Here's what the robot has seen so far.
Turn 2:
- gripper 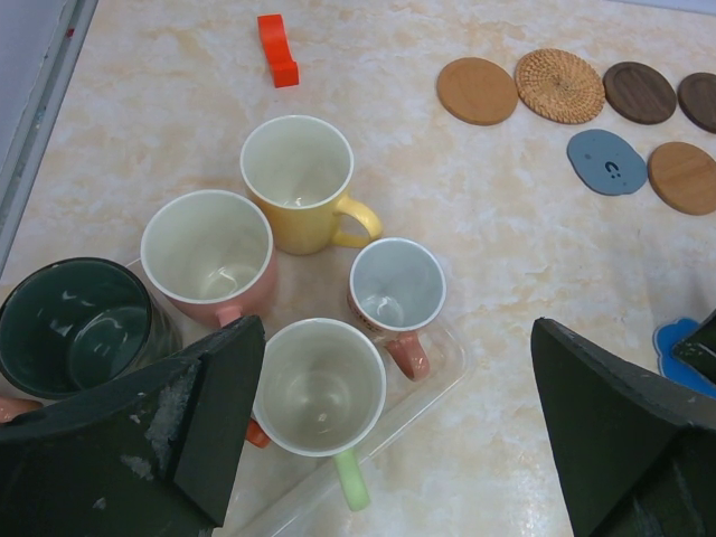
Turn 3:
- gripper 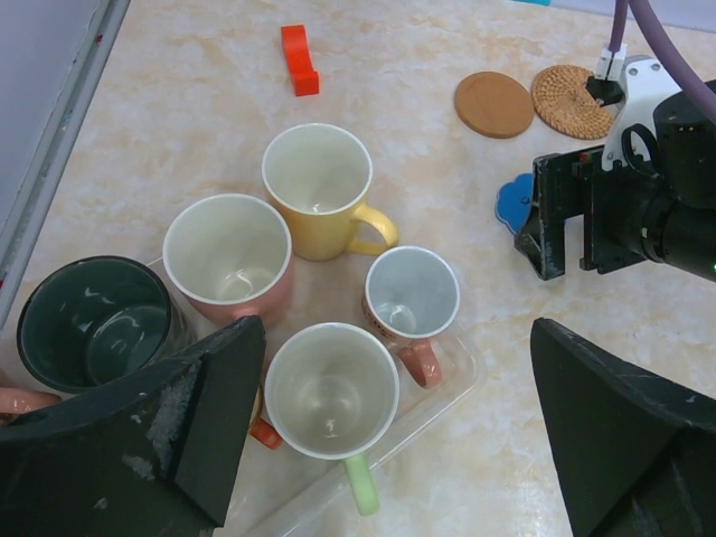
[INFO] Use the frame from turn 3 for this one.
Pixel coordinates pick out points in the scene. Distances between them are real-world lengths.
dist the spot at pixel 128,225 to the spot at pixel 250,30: 26 cm.
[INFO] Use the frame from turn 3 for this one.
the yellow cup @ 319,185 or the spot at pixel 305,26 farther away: The spot at pixel 305,26.
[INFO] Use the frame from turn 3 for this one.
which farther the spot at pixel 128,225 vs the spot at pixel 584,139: The spot at pixel 584,139.
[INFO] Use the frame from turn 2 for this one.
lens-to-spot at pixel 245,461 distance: 37 cm.
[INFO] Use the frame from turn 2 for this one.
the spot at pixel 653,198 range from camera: 49 cm.
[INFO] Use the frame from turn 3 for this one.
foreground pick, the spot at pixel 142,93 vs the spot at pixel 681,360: The spot at pixel 681,360.
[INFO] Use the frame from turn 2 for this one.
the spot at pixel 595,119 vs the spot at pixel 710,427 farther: The spot at pixel 595,119.
